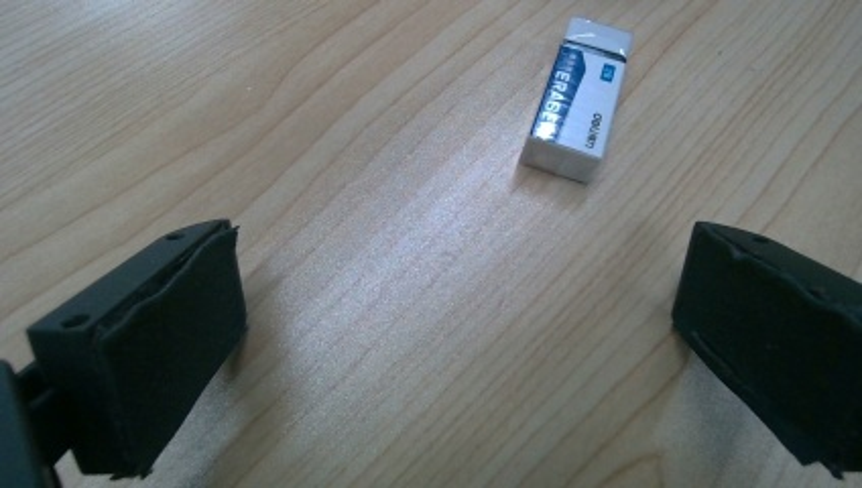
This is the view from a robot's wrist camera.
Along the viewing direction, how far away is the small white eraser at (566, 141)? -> 10.0 centimeters
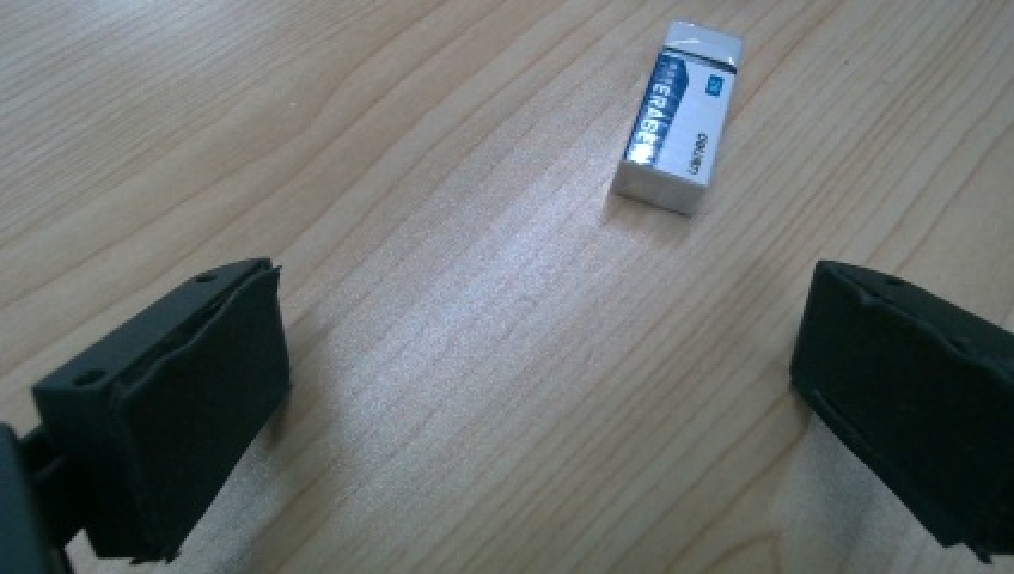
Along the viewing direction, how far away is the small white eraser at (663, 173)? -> 10.0 centimeters
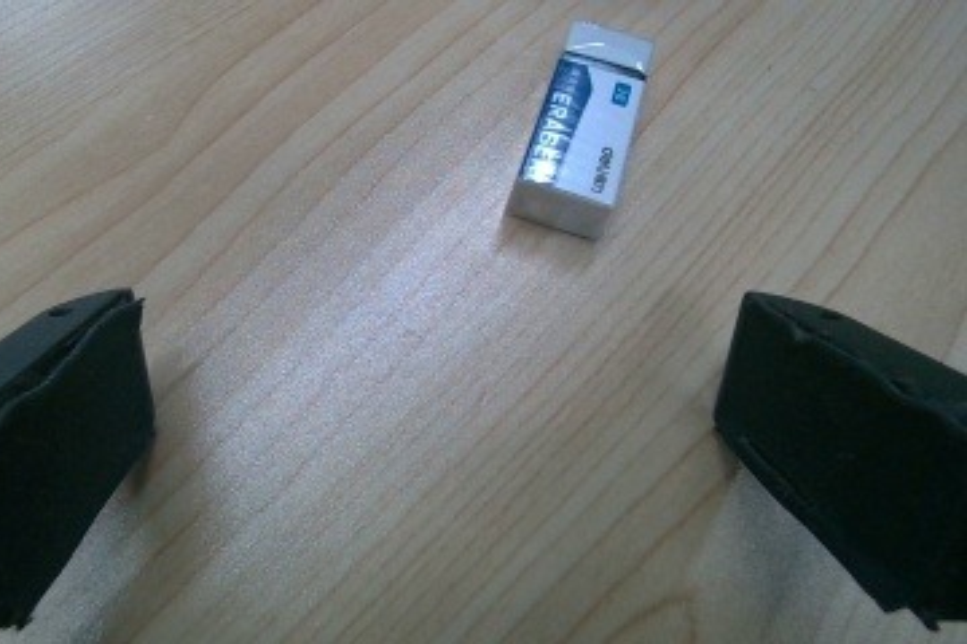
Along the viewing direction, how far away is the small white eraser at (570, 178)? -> 10.1 centimeters
